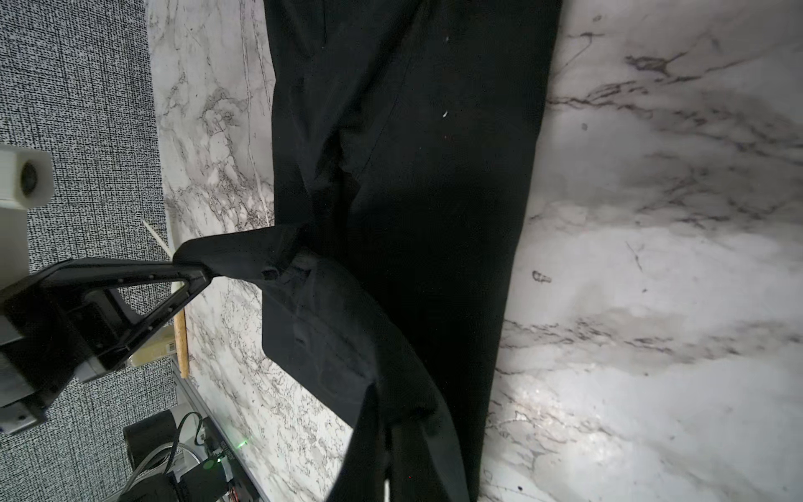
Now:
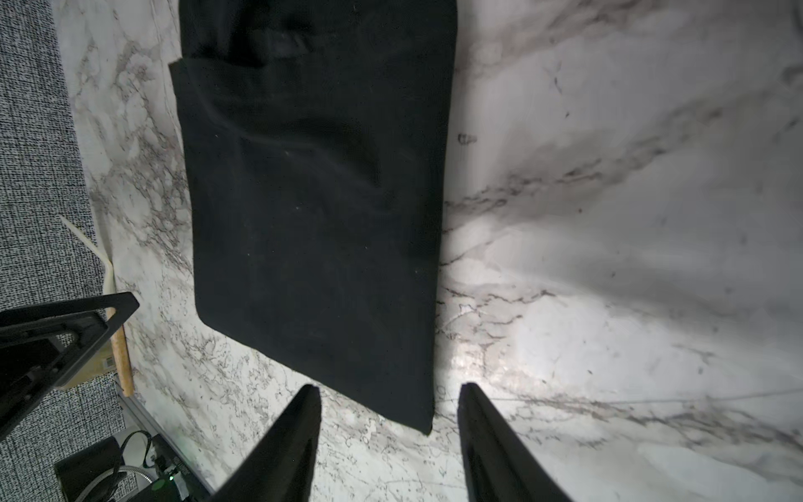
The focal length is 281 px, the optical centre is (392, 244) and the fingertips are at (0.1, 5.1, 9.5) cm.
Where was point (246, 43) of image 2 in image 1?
[338, 150]
